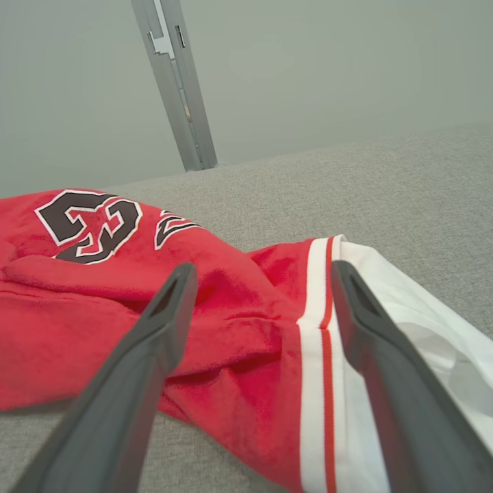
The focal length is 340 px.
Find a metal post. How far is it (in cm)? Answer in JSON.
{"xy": [177, 82], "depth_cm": 63.3}
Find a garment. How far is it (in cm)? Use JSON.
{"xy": [18, 328], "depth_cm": 17.5}
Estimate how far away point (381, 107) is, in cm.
68.7
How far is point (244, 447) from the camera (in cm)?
12.8
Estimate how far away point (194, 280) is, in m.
0.102
